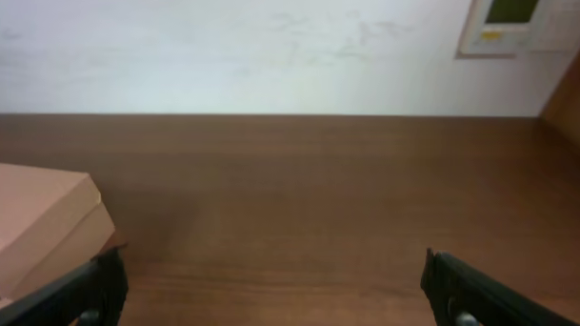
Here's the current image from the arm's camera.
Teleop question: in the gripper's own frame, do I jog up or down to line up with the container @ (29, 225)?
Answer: down
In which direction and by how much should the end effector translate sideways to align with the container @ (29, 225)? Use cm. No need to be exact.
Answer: left: 24
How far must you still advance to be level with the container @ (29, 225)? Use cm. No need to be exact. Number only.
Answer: 16
